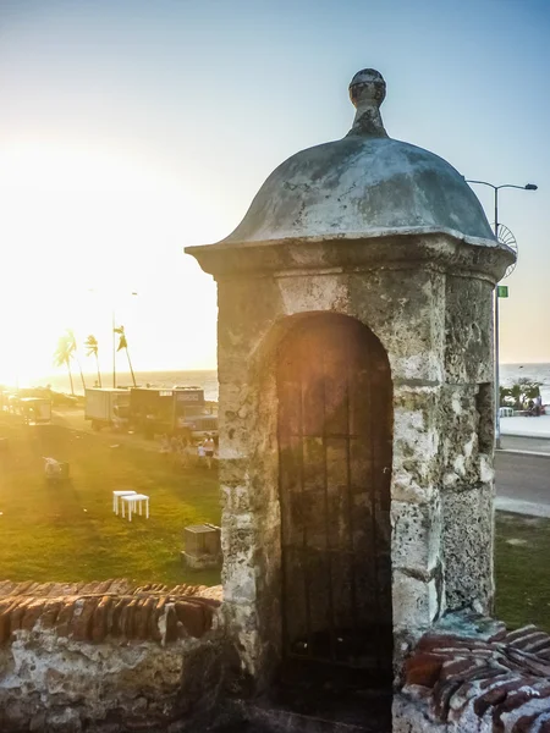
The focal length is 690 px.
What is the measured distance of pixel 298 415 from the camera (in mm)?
4809

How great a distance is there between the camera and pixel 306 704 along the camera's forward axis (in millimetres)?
4254

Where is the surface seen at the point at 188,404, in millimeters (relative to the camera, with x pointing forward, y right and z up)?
(26047, -3247, -1451)

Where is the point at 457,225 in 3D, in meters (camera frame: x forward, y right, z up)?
(4.14, 1.09, 0.84)

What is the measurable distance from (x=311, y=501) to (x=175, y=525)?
28.1 ft

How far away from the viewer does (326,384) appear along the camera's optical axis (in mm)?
4727

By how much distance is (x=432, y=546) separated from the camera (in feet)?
12.7

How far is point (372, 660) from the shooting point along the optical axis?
4668 millimetres

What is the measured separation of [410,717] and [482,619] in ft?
2.75

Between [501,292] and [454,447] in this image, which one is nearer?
[454,447]

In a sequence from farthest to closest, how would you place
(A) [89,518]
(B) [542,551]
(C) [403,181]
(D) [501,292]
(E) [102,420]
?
(E) [102,420]
(D) [501,292]
(A) [89,518]
(B) [542,551]
(C) [403,181]

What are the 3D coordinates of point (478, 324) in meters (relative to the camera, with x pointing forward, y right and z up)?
(4.40, 1.30, 0.27)

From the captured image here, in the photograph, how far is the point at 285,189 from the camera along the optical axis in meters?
4.33

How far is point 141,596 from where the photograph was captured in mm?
4480

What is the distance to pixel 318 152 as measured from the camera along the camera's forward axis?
14.4 feet

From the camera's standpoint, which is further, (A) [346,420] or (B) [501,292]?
(B) [501,292]

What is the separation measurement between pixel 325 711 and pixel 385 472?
1.50 metres

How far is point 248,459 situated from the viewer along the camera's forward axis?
4.41m

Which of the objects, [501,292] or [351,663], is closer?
[351,663]

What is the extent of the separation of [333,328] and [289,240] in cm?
89

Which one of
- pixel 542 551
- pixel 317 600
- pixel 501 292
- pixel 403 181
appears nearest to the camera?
pixel 403 181

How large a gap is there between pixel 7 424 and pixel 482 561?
34.5 meters

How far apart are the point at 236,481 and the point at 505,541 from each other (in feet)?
27.9
